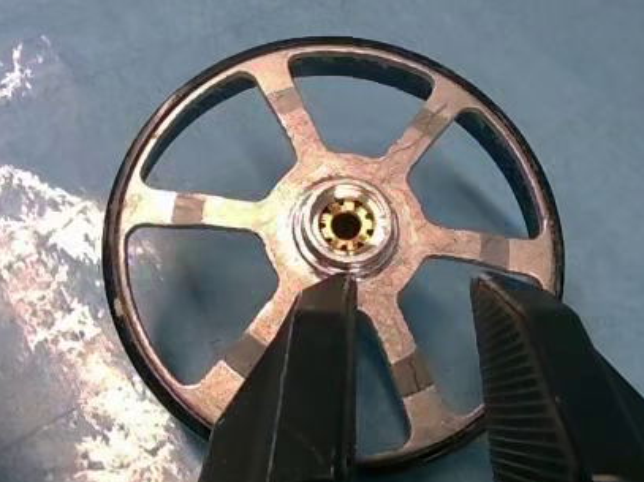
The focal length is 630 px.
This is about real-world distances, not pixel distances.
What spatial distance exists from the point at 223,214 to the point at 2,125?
86mm

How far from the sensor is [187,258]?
0.14 m

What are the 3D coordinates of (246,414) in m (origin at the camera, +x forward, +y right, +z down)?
(0.069, -0.008, 0.019)

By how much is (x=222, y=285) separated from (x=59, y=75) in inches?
3.26

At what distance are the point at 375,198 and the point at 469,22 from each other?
11.0 cm

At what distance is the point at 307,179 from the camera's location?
109mm

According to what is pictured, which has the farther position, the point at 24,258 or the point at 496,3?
the point at 496,3

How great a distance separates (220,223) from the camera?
11.2 cm

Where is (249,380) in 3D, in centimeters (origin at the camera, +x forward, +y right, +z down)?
(7.4, -0.8, 1.6)

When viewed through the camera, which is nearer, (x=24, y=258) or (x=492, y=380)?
(x=492, y=380)

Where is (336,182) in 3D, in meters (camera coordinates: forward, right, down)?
(0.108, 0.002, -0.010)

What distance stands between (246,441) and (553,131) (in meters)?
0.13

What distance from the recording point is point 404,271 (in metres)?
0.10

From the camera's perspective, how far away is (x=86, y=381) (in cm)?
12.7

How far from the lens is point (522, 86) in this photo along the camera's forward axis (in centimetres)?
17.7

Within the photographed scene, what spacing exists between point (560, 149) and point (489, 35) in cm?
4.7

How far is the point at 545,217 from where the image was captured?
4.34 inches

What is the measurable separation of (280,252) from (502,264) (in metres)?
0.04

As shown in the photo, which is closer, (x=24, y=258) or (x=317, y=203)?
(x=317, y=203)

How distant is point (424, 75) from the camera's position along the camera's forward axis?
11.9cm

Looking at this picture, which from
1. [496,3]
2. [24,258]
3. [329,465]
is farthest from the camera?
[496,3]

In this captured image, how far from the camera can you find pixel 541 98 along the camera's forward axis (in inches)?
6.85

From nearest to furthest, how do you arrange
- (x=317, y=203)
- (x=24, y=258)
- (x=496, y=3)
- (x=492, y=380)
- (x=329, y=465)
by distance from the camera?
(x=329, y=465) → (x=492, y=380) → (x=317, y=203) → (x=24, y=258) → (x=496, y=3)
